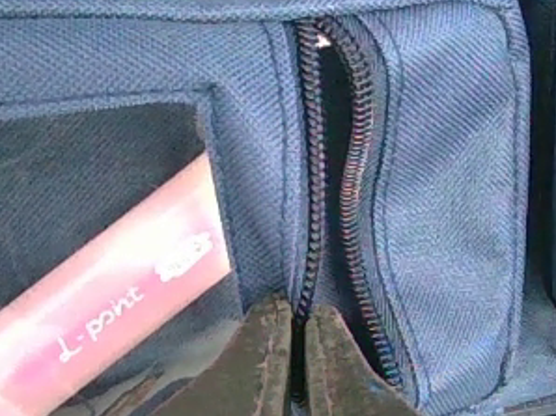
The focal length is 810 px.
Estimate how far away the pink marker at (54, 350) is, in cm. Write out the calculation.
Real span ≈ 2.1 cm
Opposite edges: (17, 301), (82, 387)
Apparent span = √((82 - 17)² + (387 - 301)²) = 108 px
Distance from the camera = focal length · real span / apparent span = 810 · 2.1 / 108 = 15.8 cm
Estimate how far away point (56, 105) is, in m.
0.14
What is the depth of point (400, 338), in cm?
18.1
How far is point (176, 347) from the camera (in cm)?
17.0
